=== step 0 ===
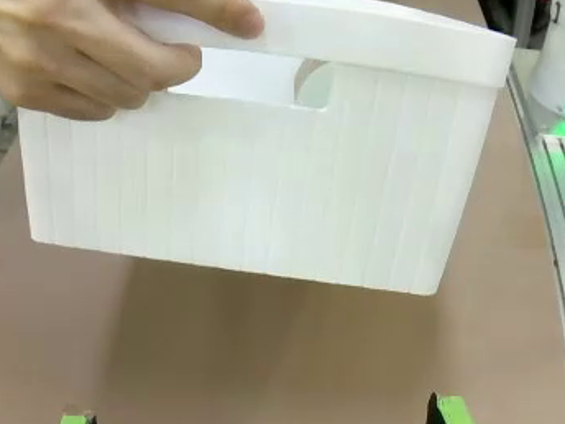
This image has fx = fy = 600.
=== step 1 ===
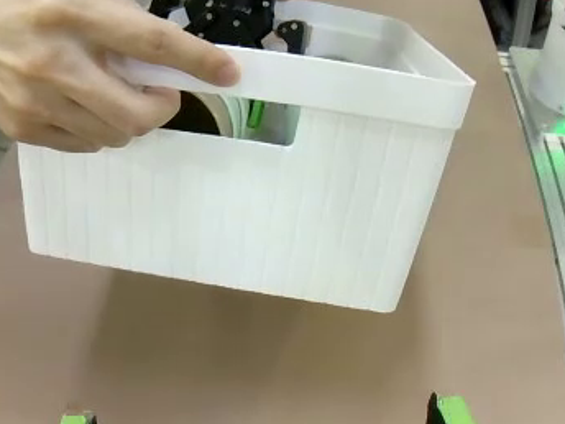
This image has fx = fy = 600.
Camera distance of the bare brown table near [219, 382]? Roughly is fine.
About 460 millimetres.
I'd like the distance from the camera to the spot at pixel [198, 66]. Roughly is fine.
About 262 millimetres.
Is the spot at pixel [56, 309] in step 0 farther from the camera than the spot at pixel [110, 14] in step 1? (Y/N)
Y.
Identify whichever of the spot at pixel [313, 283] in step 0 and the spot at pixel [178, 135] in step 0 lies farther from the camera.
The spot at pixel [313, 283] in step 0.
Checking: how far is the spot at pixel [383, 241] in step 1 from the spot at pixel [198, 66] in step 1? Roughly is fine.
About 153 millimetres.
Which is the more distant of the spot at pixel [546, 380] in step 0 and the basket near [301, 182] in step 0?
The spot at pixel [546, 380] in step 0.
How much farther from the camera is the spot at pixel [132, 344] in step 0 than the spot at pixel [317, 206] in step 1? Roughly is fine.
147 millimetres.
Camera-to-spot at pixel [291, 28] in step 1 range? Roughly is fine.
About 504 millimetres.
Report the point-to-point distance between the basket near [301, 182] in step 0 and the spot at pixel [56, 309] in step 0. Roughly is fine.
About 313 millimetres.
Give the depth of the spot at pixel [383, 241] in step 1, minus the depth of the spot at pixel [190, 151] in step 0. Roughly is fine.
49 millimetres.
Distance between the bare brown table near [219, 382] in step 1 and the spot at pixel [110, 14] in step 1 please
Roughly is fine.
About 313 millimetres.
